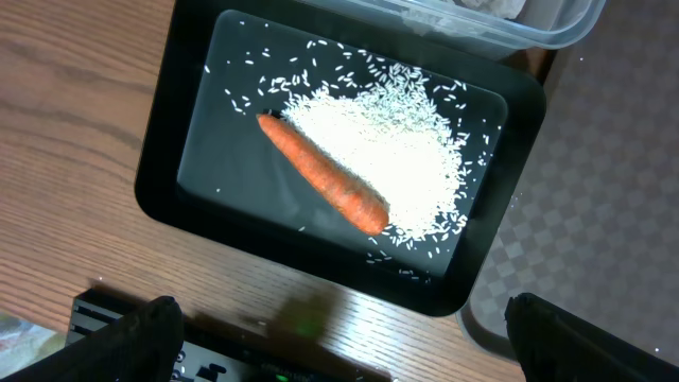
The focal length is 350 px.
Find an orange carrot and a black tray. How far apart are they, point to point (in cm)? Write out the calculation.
Orange carrot: at (350, 196), depth ≈ 26.8 cm
Black tray: at (206, 158), depth ≈ 29.9 cm
Gap in the image plane ≈ 12.9 cm
Depth gap = 29.9 − 26.8 = 3.1 cm
Distance = √(gap in the image plane² + depth gap²) = √(12.9² + 3.1²) = 13.3 cm
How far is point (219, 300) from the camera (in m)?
0.318
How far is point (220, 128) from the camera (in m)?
0.294
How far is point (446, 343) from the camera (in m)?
0.303
